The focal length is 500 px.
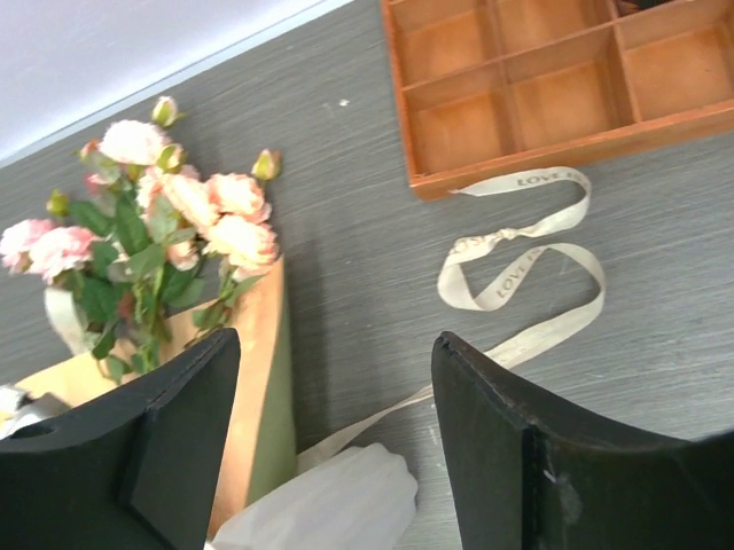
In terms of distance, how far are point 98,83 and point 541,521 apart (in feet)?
2.172

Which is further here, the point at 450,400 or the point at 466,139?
the point at 466,139

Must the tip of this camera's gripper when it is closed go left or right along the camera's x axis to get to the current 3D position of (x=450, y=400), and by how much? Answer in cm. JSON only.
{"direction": "right", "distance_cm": 3.2}

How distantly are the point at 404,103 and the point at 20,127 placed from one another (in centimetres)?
51.4

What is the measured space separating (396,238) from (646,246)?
20.2 cm

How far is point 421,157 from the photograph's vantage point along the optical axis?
447 millimetres

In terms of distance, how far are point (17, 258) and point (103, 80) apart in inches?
9.00

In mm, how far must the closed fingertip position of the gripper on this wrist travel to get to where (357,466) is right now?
254

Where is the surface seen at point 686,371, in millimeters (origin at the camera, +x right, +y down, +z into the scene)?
(237, 72, 378)

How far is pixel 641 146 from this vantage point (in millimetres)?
392

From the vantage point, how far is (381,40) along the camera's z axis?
0.495 meters

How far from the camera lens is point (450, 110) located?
456mm

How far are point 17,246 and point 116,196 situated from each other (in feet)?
0.473

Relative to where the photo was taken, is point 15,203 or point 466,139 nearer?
point 466,139

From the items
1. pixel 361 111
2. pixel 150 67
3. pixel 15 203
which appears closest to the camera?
pixel 361 111

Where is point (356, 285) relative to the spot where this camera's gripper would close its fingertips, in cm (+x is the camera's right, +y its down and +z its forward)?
(0.0, -1.0, 32.0)

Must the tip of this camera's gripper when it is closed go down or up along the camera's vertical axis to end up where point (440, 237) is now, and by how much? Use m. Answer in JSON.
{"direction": "up", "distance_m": 0.053}

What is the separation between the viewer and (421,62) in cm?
47.1

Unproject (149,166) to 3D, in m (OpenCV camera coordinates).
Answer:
(-0.221, -0.110, 0.494)

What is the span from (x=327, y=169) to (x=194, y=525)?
1.382ft

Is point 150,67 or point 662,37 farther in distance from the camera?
point 150,67

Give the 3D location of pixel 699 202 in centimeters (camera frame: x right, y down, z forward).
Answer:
(25.3, -5.6, 39.0)

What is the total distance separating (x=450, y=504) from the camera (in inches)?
16.42

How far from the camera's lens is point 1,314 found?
0.616 metres

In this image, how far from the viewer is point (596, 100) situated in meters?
0.417

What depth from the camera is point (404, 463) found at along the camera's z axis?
42.7cm

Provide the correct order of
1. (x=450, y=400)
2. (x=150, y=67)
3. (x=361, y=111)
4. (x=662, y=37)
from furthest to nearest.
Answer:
(x=150, y=67), (x=361, y=111), (x=662, y=37), (x=450, y=400)
